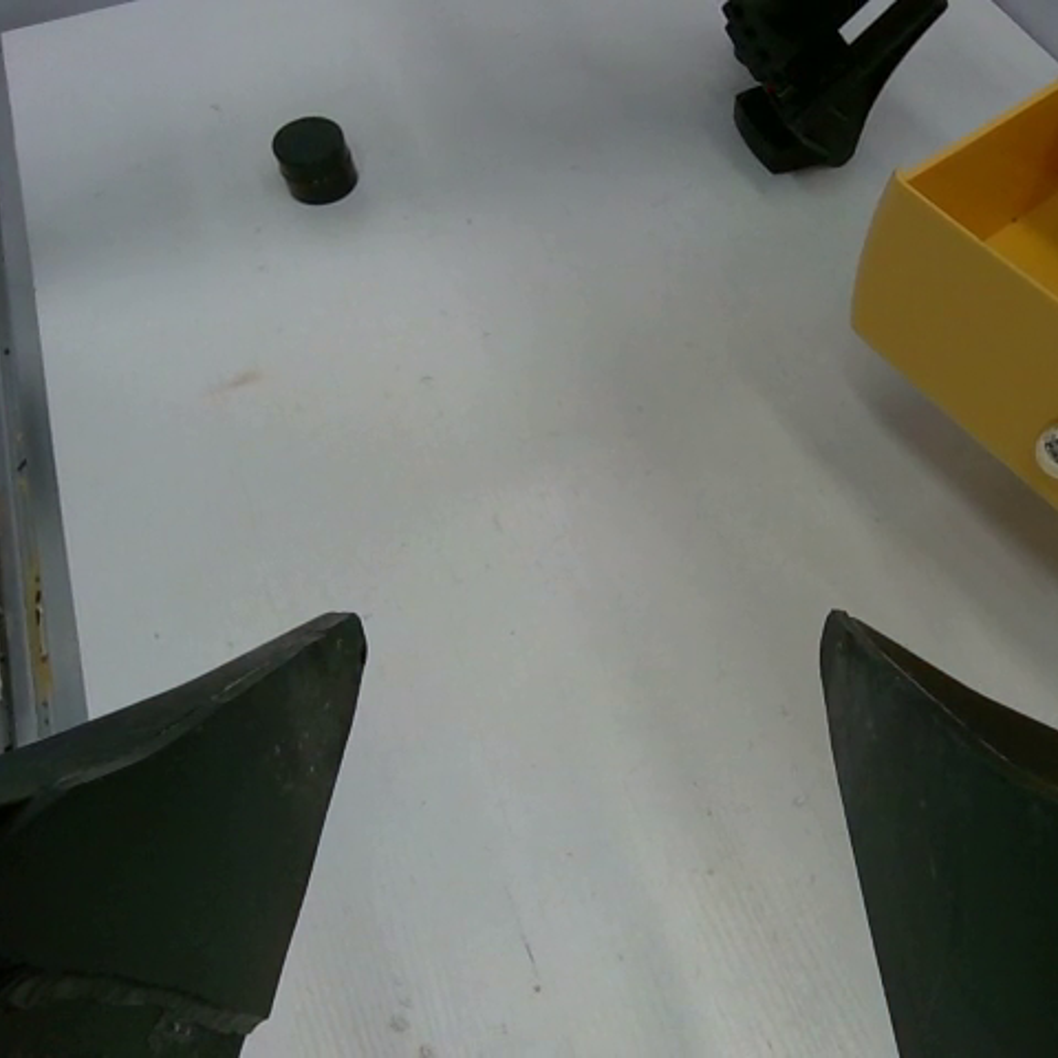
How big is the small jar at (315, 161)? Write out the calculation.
Real size: about 5.3 cm
Opposite edges: (299, 120), (331, 202)
Apparent size = sqrt((331 - 299)^2 + (202 - 120)^2) = 88 px
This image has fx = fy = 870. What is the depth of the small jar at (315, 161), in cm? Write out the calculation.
Distance from the camera = focal length * real size / apparent size = 870 * 5.3 / 88 = 52.4 cm
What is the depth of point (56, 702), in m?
0.41
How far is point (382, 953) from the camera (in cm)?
35.0
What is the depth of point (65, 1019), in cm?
7.4
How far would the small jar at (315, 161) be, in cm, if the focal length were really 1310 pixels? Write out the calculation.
Distance from the camera = focal length * real size / apparent size = 1310 * 5.3 / 88 = 78.9 cm
